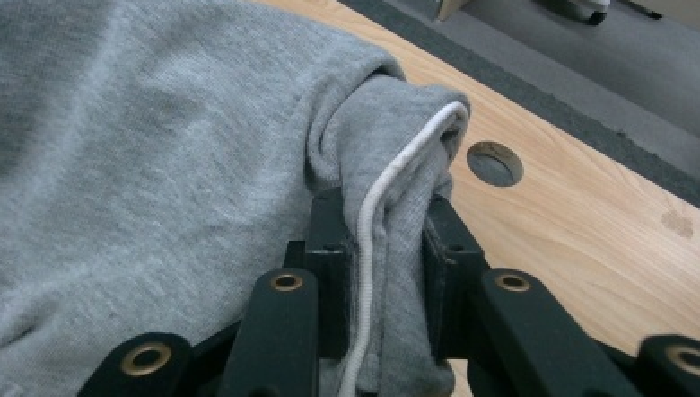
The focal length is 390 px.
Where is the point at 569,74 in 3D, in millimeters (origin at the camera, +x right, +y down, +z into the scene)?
(792, -447, 1406)

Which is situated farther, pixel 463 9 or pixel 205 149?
pixel 463 9

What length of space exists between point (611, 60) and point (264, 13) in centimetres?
174.1

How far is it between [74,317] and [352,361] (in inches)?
3.48

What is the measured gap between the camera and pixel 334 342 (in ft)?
0.25

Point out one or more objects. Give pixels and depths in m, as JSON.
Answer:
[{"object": "white drawstring", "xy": [367, 225], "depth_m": 0.082}]

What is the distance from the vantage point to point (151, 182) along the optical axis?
131mm

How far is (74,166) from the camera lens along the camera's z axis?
0.13m

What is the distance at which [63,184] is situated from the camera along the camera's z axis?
0.13 metres

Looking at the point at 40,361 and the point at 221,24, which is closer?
the point at 40,361

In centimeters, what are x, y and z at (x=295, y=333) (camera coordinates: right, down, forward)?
(-0.8, 1.9, 5.6)

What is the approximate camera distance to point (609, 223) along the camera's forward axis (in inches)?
12.41

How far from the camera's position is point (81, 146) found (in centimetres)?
13.2

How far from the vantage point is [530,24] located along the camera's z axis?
1.56 m

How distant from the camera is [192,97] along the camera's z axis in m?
0.14

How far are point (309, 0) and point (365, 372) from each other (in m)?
0.44

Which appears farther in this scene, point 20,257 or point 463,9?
point 463,9

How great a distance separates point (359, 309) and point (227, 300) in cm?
5.4
